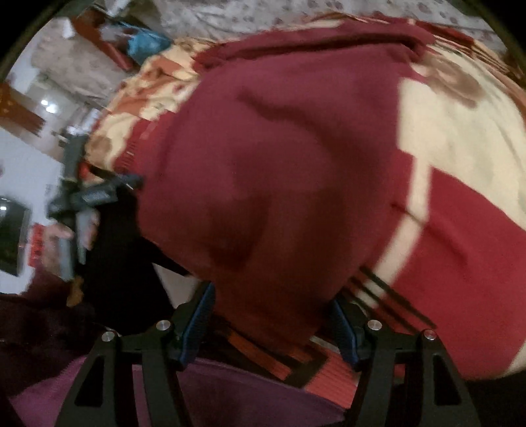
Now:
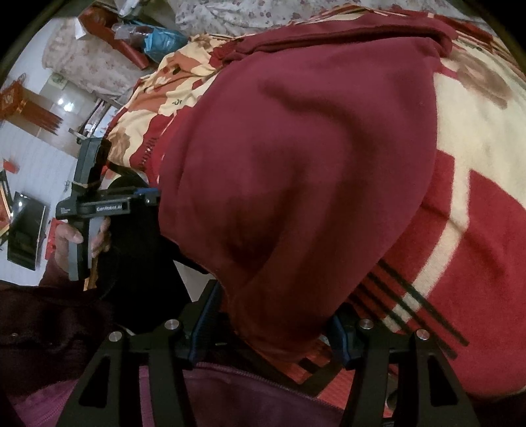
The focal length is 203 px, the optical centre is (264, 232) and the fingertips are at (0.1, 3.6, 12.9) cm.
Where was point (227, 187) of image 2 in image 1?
[207, 190]
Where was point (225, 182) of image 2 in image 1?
[205, 185]
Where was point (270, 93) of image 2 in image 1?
[248, 99]
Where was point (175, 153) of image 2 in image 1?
[156, 158]
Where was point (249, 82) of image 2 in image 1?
[229, 88]
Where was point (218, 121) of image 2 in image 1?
[199, 127]
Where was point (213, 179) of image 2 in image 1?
[194, 183]
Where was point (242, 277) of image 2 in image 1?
[228, 278]
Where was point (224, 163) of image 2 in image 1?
[204, 167]
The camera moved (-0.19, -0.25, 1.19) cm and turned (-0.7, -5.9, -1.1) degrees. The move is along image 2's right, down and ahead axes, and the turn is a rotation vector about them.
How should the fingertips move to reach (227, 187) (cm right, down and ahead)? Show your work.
Match in image 1: (207, 190)
Lens distortion: small
Corrected for the turn = (207, 190) rotated by (0.7, 5.9, 1.1) degrees = (230, 188)
Shift in x = 230 - 227 = 3 px, too small to triangulate
Depth by eye ≈ 16.8 cm
Right of the camera ≈ -3.2 cm
Down from the camera ≈ -3.9 cm
From the fingertips = (right, down, depth) - fingertips = (-3.2, -3.9, 16.8) - (0.1, 3.6, 12.9) = (-3.3, -7.5, 3.9) cm
If I closed now, would that point be between the fingertips? no
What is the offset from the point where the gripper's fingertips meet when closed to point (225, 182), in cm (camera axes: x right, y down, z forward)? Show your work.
Match in image 1: (205, 185)
Lens distortion: small
Corrected for the turn = (205, 185) rotated by (0.7, 5.9, 1.1) degrees = (228, 183)
Shift in x = 228 - 225 = 3 px, too small to triangulate
Depth by eye ≈ 17.0 cm
Right of the camera ≈ -3.5 cm
Down from the camera ≈ -4.4 cm
From the fingertips = (right, down, depth) - fingertips = (-3.5, -4.4, 17.0) - (0.1, 3.6, 12.9) = (-3.6, -8.0, 4.1) cm
If I closed now, would that point be between the fingertips? no
